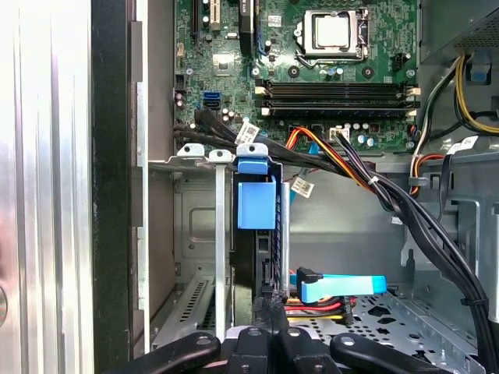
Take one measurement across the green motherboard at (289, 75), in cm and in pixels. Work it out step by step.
True size ~ 24.1 cm
Edges: (175, 75), (415, 75)
Size in pixels = 415 - 175 = 240 px
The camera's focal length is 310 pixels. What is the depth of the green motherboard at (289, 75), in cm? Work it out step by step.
Distance from the camera = focal length * true size / size in pixels = 310 * 24.1 / 240 = 31.1 cm
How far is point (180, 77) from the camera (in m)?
0.30
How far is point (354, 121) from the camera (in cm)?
30.8
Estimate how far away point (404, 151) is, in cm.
31.6
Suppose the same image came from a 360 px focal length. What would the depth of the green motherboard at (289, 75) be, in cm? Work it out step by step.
Distance from the camera = focal length * true size / size in pixels = 360 * 24.1 / 240 = 36.1 cm
